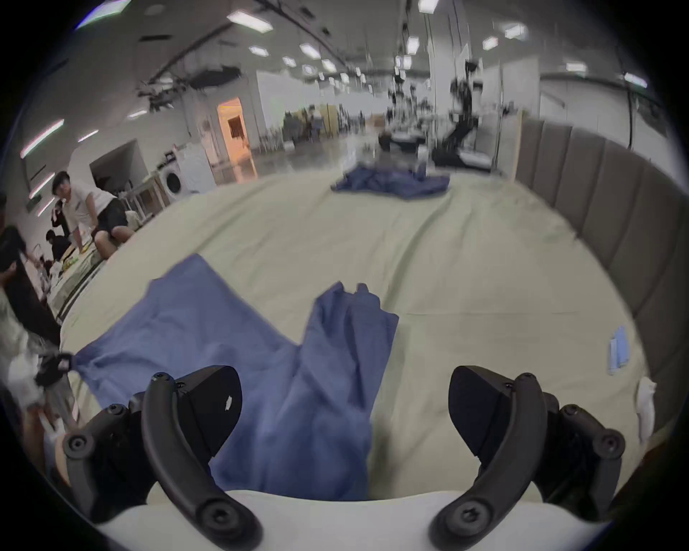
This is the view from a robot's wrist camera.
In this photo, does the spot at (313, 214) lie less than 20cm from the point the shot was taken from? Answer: No
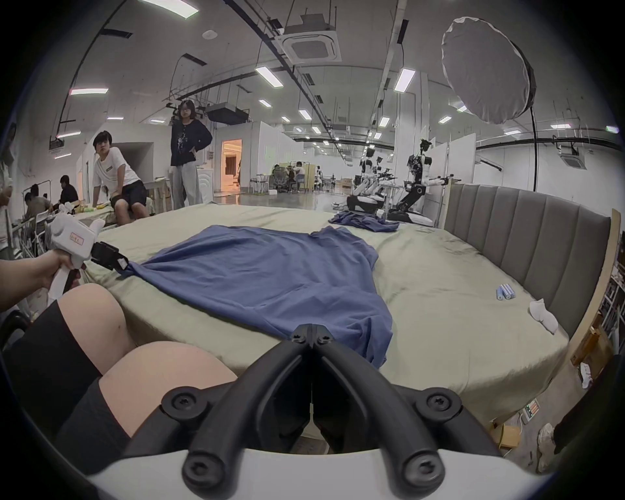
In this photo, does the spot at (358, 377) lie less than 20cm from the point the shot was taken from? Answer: Yes
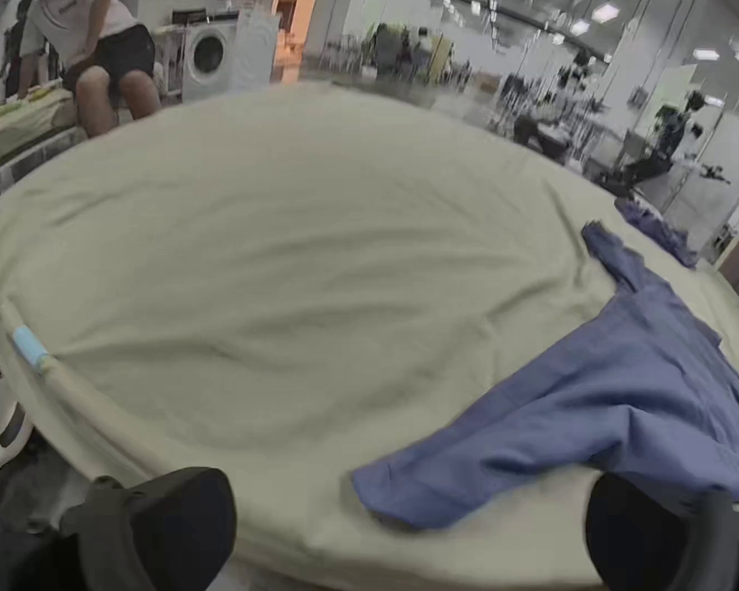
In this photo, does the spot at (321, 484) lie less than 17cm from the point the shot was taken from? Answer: Yes
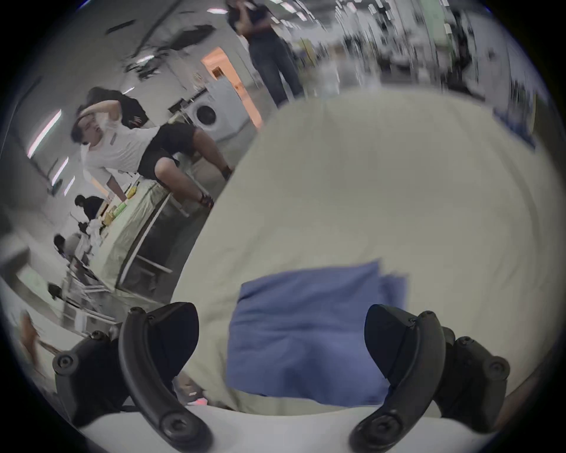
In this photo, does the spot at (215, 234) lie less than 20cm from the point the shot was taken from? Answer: No
